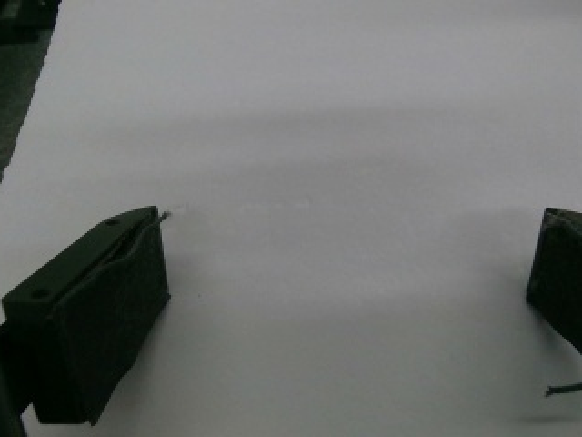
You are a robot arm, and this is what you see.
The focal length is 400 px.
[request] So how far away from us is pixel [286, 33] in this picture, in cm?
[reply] 13.9 cm
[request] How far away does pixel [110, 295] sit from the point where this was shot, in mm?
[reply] 65 mm
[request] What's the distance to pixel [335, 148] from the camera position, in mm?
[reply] 117 mm
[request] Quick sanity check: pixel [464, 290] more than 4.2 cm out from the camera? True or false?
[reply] true
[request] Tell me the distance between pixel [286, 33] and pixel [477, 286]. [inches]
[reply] 4.1 in
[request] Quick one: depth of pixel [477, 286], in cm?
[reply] 9.6 cm
